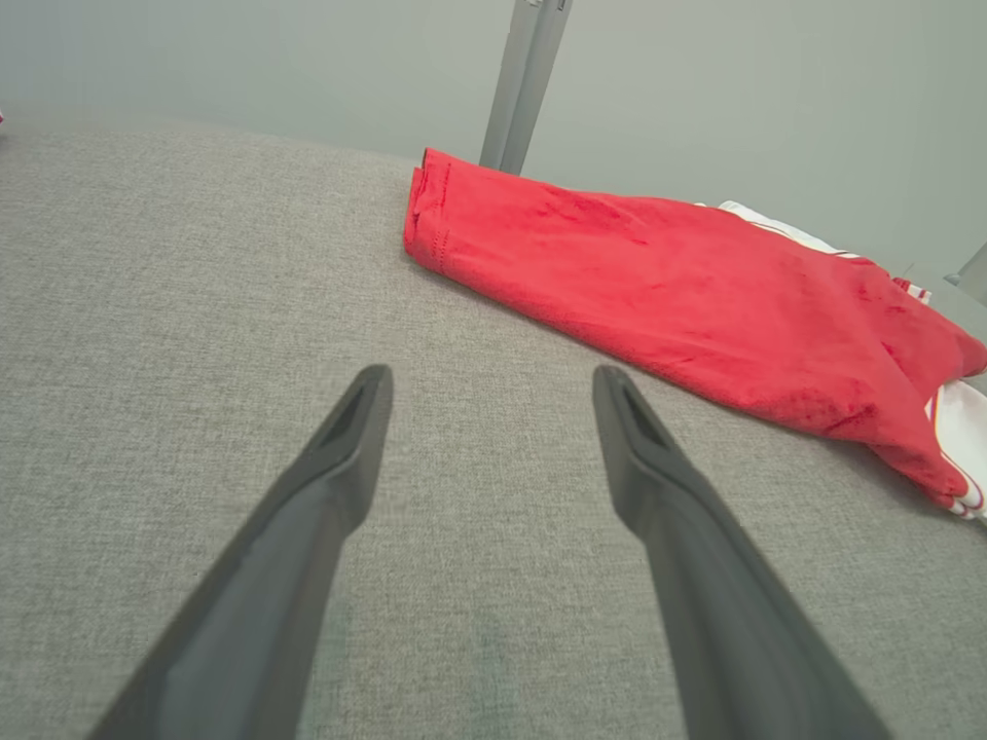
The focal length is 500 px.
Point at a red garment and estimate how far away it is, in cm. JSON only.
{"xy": [780, 327], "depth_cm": 27.6}
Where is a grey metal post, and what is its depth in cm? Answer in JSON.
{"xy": [520, 124], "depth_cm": 68.4}
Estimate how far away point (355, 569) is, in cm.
15.6
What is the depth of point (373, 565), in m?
0.16
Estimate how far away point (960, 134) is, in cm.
79.7
